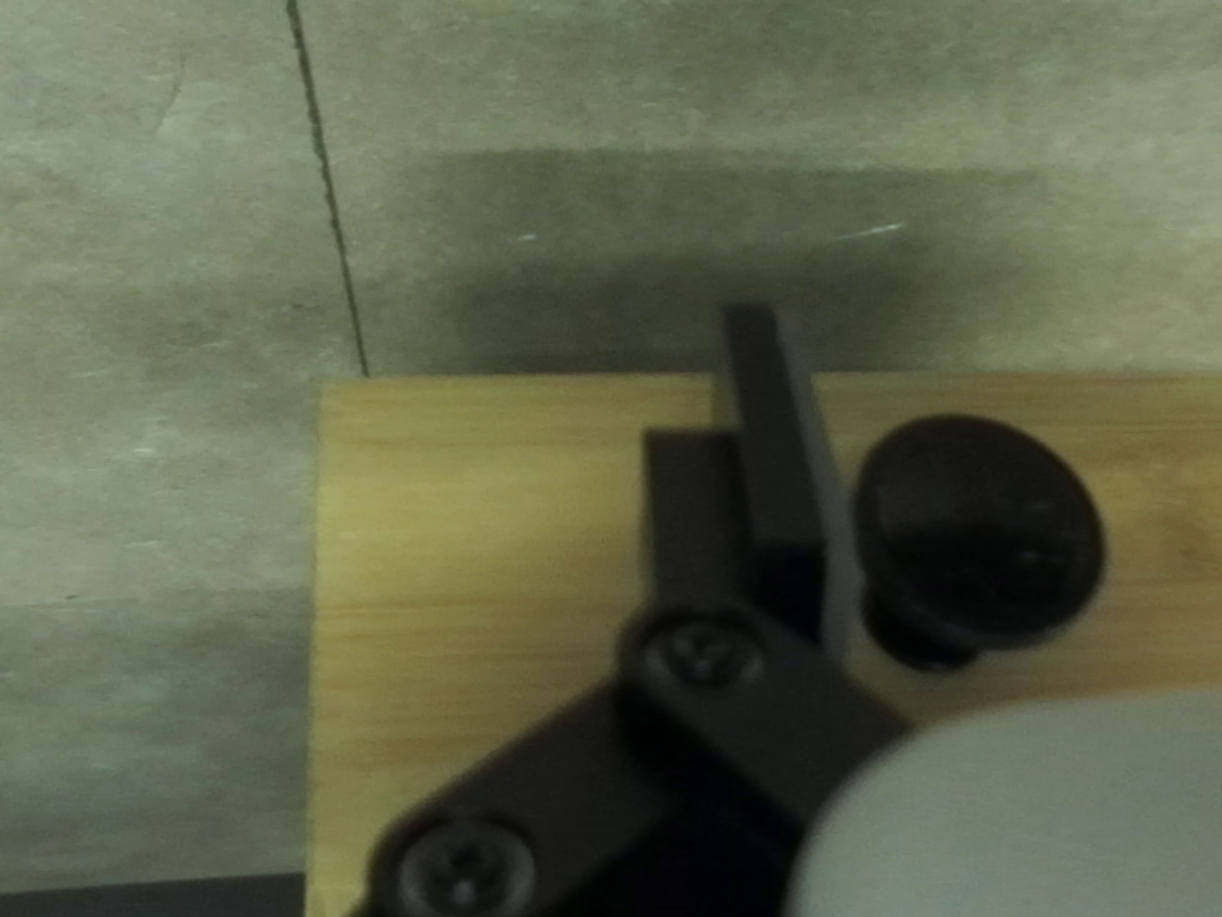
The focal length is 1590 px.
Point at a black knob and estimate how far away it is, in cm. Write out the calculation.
Pixel: (986, 532)
Opposite edges: (967, 415), (991, 651)
Size in the image = √((991 − 967)² + (651 − 415)²) = 237 px
Physical size ≈ 2.9 cm
Depth = focal length × physical size / size in the image = 1590 × 2.9 / 237 = 19.5 cm
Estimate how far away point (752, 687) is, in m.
0.103
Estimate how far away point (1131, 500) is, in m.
0.222
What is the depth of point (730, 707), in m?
0.101
